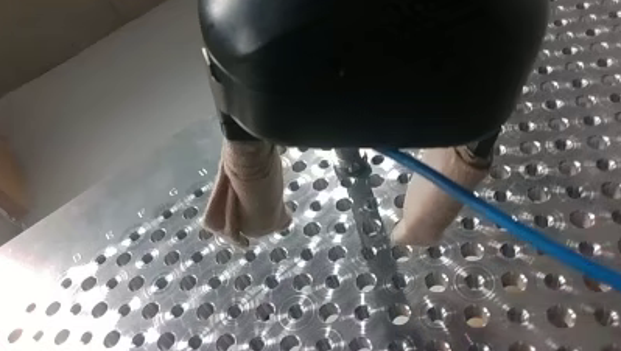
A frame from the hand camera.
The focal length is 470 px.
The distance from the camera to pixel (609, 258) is 0.17 m.
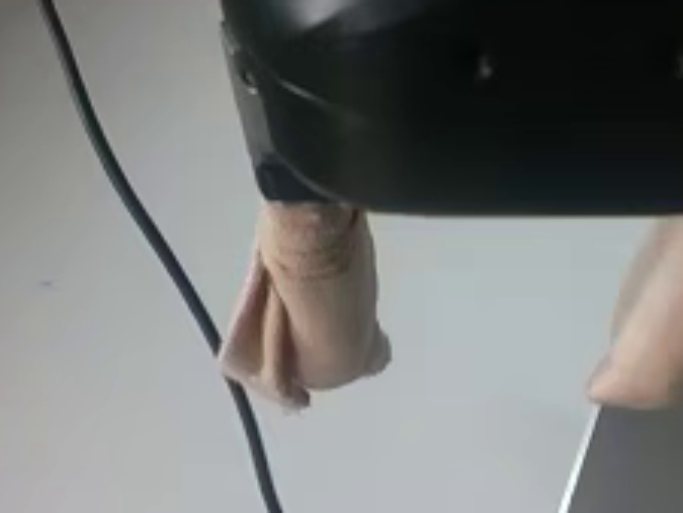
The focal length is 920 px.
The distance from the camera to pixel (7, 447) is 1.22 m.
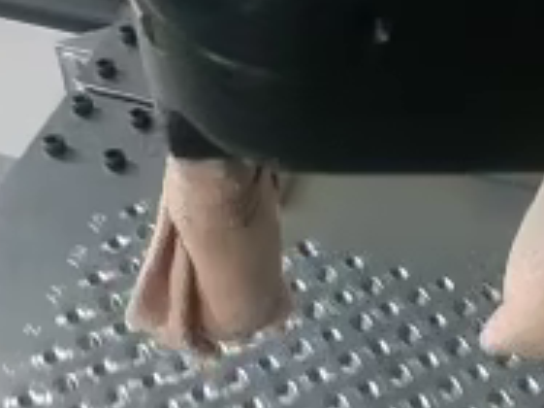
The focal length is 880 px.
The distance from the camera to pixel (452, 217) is 0.40 m.
